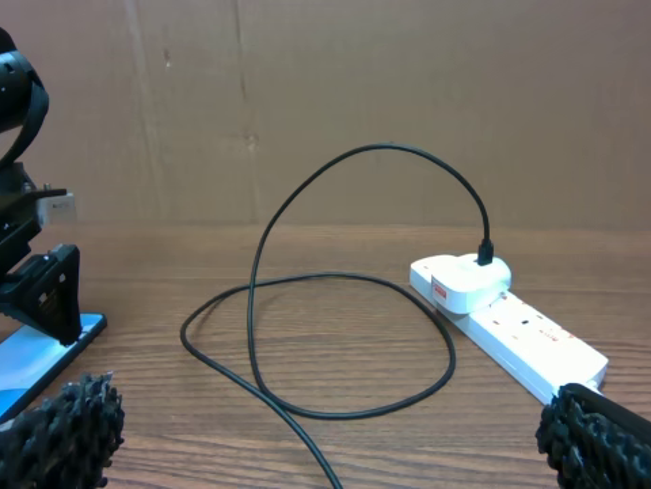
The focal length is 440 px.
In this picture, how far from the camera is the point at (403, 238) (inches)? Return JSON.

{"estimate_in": 22.9}

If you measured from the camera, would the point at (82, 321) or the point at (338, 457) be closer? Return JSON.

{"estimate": "point at (338, 457)"}

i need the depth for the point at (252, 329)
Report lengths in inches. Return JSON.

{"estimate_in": 16.2}

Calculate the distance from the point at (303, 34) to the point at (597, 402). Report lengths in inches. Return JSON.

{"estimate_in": 21.3}

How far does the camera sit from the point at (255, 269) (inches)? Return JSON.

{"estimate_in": 19.3}

